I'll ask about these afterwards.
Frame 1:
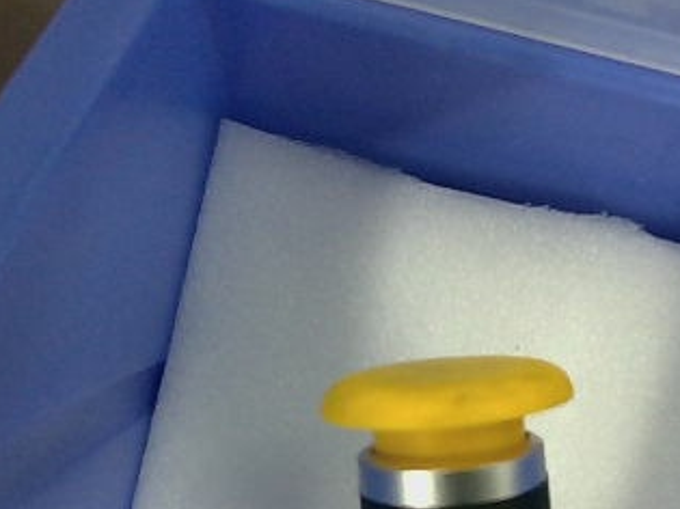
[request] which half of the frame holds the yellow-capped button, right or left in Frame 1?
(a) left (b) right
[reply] (b) right
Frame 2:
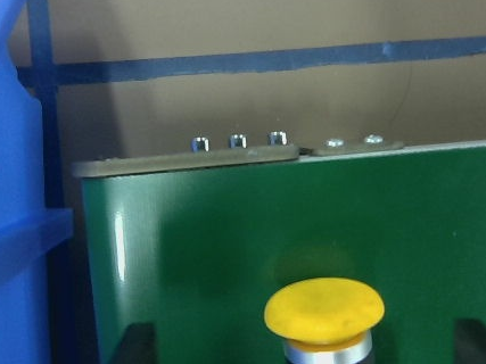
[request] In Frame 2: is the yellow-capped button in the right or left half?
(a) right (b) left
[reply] (a) right
